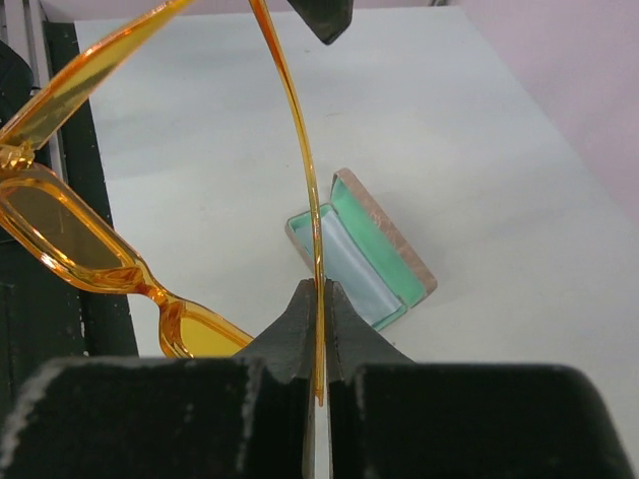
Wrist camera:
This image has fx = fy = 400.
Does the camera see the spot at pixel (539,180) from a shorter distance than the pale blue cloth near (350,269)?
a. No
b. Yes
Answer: a. No
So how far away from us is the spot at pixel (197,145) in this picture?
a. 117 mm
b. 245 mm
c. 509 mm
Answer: c. 509 mm
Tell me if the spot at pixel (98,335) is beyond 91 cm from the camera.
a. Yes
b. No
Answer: b. No
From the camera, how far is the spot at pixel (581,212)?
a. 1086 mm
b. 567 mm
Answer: b. 567 mm
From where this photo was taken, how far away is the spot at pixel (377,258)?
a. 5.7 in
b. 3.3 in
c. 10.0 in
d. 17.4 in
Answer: d. 17.4 in
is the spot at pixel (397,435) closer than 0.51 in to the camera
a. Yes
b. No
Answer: b. No
